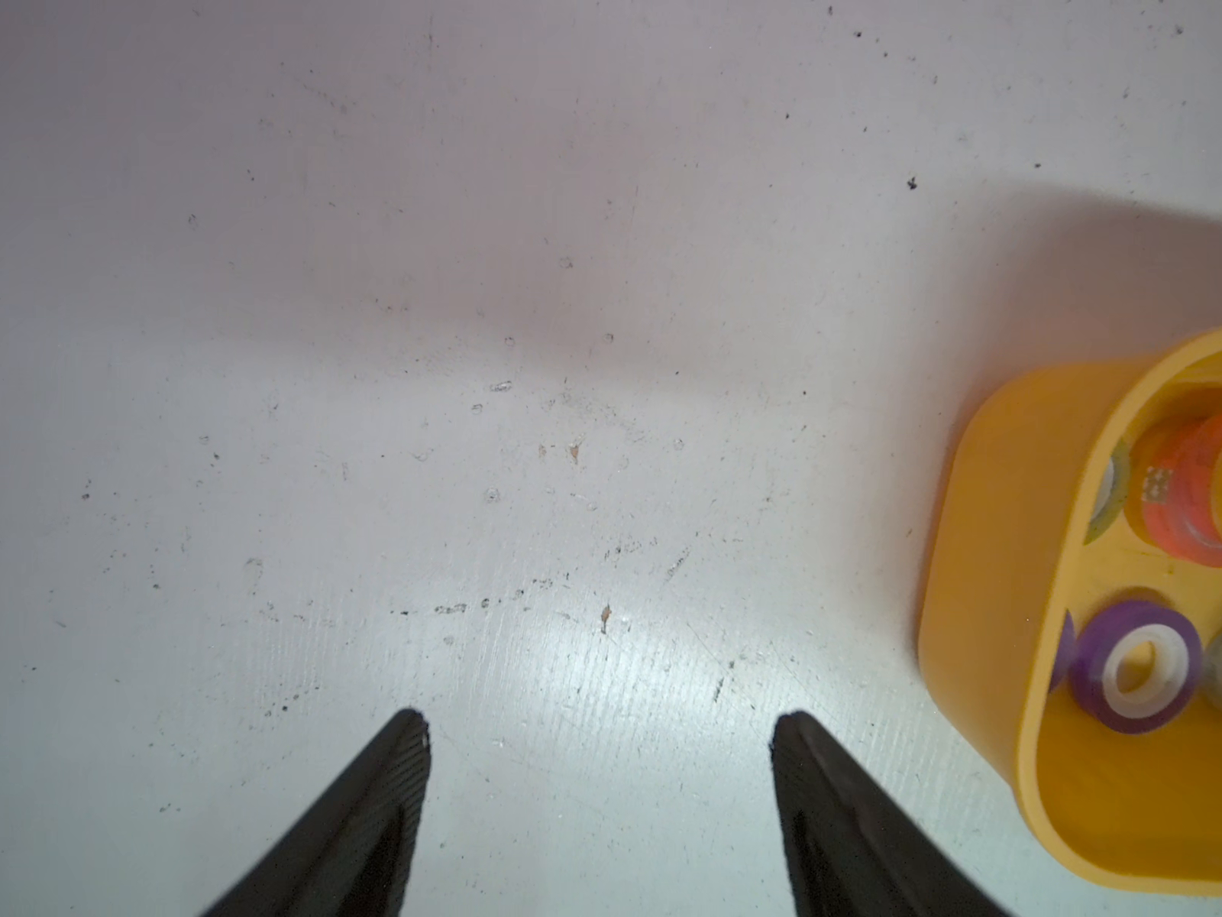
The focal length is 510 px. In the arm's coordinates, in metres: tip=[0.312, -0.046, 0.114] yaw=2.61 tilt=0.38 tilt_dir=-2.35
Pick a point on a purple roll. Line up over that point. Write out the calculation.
Purple roll: at (1138, 622)
Where the gripper would land: (568, 565)
Gap right in the picture ≈ 0.235 m
Gap up in the picture ≈ -0.027 m
Picture right, in the arm's axes = (cos(yaw), sin(yaw)) = (cos(2.61), sin(2.61)) = (-0.862, 0.507)
Picture up, in the arm's axes = (-sin(yaw), cos(yaw)) = (-0.507, -0.862)
Move = gap right × picture right + gap up × picture up = 0.235 × (-0.862, 0.507) + (-0.027) × (-0.507, -0.862) = (-0.189, 0.142) m
New position = tip + move = (0.312, -0.046) + (-0.189, 0.142) = (0.123, 0.096) m
Distance to move = √((-0.189)² + 0.142²) = 0.236 m
Lined up before the move (within 0.02 m)? 0.236 ≥ 0.02, so no
